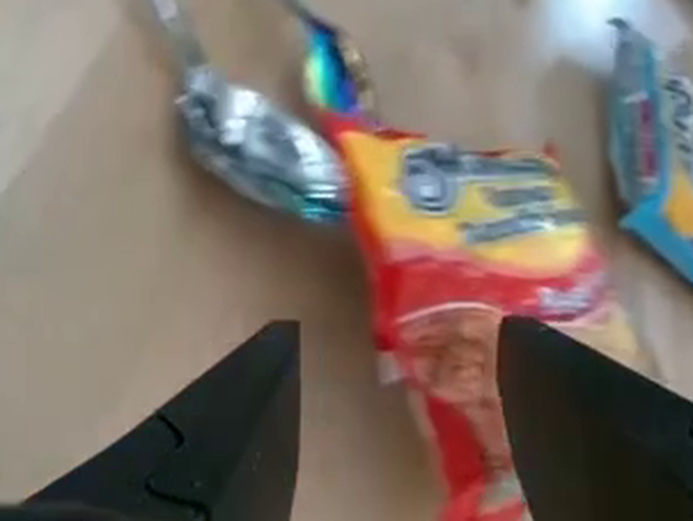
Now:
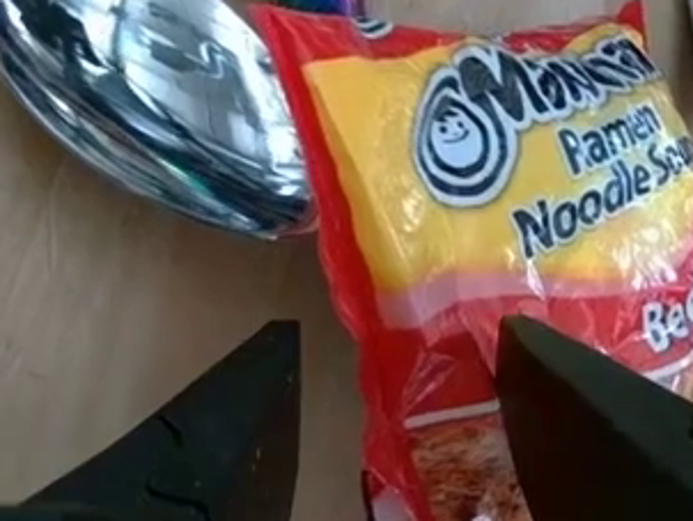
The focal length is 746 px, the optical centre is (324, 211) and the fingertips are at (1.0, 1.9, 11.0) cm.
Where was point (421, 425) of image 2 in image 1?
[408, 312]
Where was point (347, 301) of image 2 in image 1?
[367, 243]
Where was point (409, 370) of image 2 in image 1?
[400, 286]
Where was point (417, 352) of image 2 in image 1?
[404, 277]
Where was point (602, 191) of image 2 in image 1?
[513, 222]
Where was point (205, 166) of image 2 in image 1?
[287, 186]
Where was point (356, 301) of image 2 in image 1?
[370, 248]
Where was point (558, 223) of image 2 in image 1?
[486, 232]
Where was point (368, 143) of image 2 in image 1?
[375, 175]
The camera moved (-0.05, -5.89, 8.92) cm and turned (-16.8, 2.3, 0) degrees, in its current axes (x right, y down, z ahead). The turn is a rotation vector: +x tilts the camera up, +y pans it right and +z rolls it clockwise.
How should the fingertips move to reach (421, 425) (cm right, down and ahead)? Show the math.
In image 1: (408, 312)
Lens distortion: small
Without the rotation = (408, 312) rotated by (16.8, -2.3, 0) degrees = (378, 92)
Parallax in y = 92 - 425 = -333 px
Pixels from centre = 92 - 211 = -119 px
Depth = (focal length × move down - pixels from centre × move ahead) / parallax = (746 × (-5.89) - (-119) × 8.92) / (-333) = (-4393.94 - (-1061.48)) / (-333) = -3332.46 / (-333) = 10.0 cm
Right of the camera = (x - centre x) × depth / focal length = (421 - 324) × 10.0 / 746 = 1.3 cm
Down from the camera = (y - centre y) × depth / focal length = (425 - 211) × 10.0 / 746 = 2.9 cm
From the fingertips = (right, down, depth) - fingertips = (1.3, 2.9, 10.0) - (1.0, 1.9, 11.0) = (0.3, 1.0, -1.0) cm
Would the fingertips close on that exact spot? yes
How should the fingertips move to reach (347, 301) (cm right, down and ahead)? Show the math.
In image 1: (367, 243)
Lens distortion: small
Without the rotation = (367, 243) rotated by (16.8, -2.3, 0) degrees = (338, 20)
Parallax in y = 20 - 301 = -281 px
Pixels from centre = 20 - 211 = -191 px
Depth = (focal length × move down - pixels from centre × move ahead) / parallax = (746 × (-5.89) - (-191) × 8.92) / (-281) = (-4393.94 - (-1703.72)) / (-281) = -2690.22 / (-281) = 9.6 cm
Right of the camera = (x - centre x) × depth / focal length = (347 - 324) × 9.6 / 746 = 0.3 cm
Down from the camera = (y - centre y) × depth / focal length = (301 - 211) × 9.6 / 746 = 1.2 cm
From the fingertips = (right, down, depth) - fingertips = (0.3, 1.2, 9.6) - (1.0, 1.9, 11.0) = (-0.7, -0.7, -1.4) cm
Would the fingertips close on that exact spot? maybe
